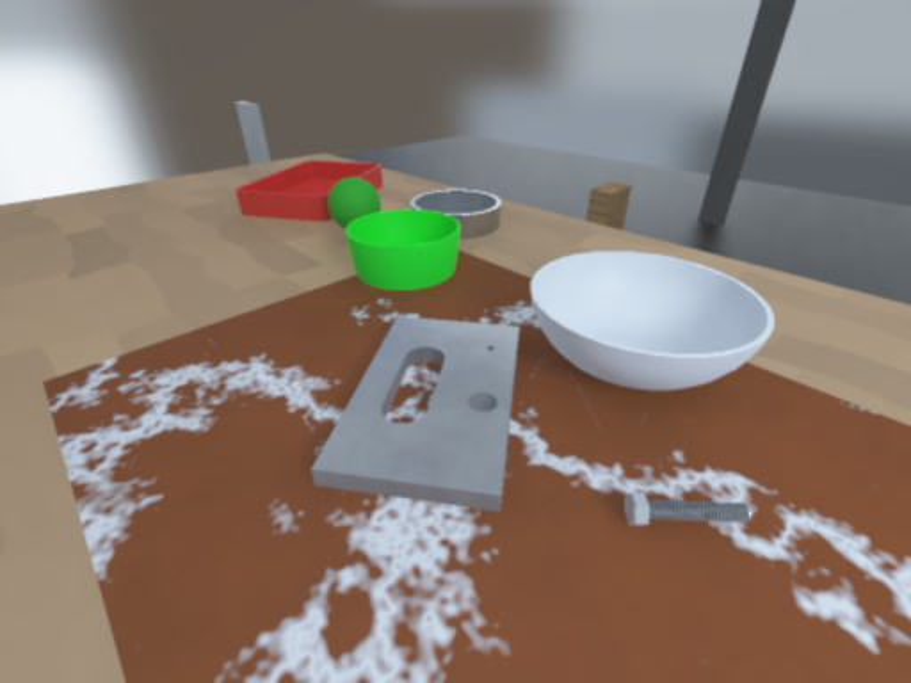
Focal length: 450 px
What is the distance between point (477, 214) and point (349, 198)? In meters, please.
0.134
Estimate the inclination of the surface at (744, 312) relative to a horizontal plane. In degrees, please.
72
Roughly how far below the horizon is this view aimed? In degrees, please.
33
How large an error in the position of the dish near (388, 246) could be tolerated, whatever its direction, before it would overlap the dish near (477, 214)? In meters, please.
0.035
